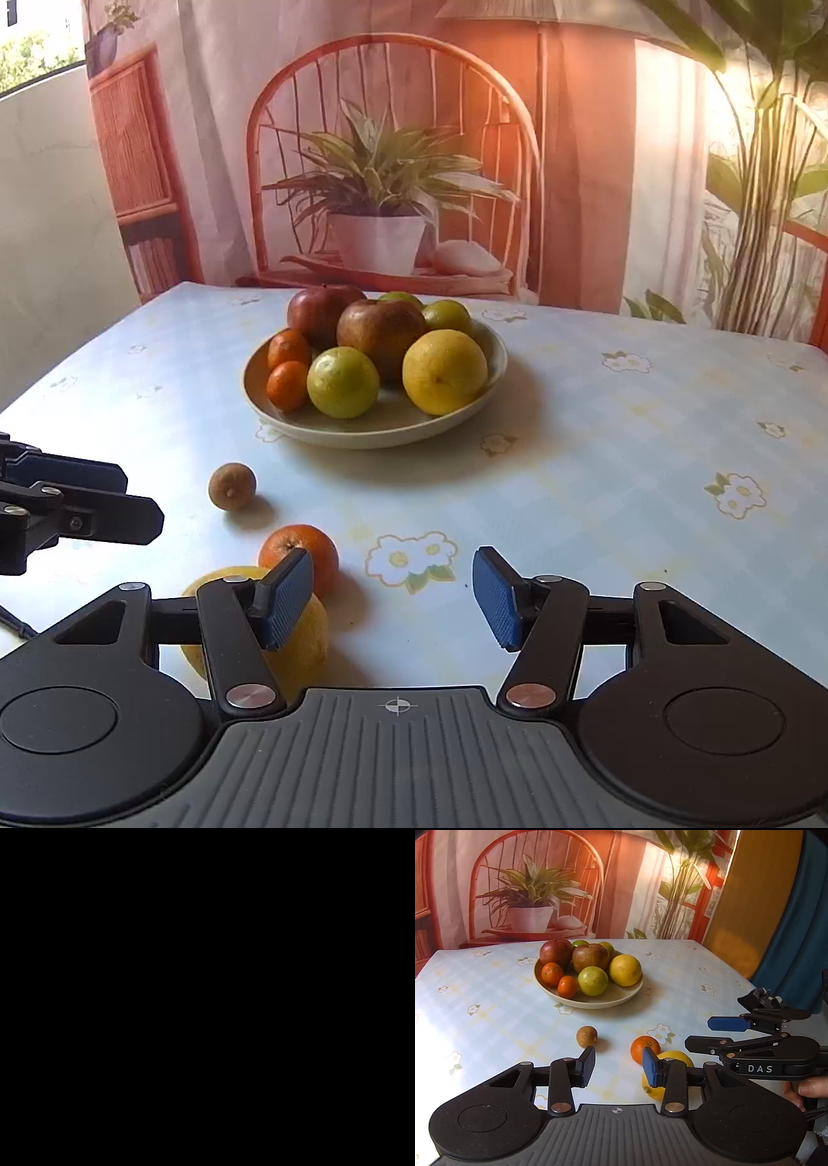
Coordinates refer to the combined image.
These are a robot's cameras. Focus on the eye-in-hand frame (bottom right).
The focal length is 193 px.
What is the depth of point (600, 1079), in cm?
19.0
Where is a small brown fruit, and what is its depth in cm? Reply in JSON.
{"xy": [587, 1036], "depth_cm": 20.9}
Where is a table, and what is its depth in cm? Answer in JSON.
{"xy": [479, 1011], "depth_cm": 22.3}
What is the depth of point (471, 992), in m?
0.25
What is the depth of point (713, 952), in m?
0.74
